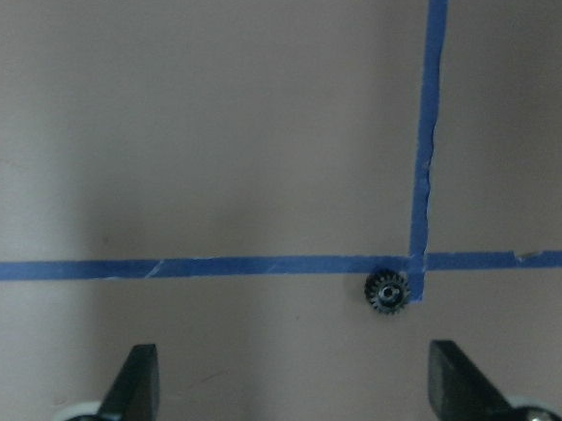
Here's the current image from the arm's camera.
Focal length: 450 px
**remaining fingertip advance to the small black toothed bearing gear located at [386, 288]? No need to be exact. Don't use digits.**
Eight centimetres.

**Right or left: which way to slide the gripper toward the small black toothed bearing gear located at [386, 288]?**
Right.

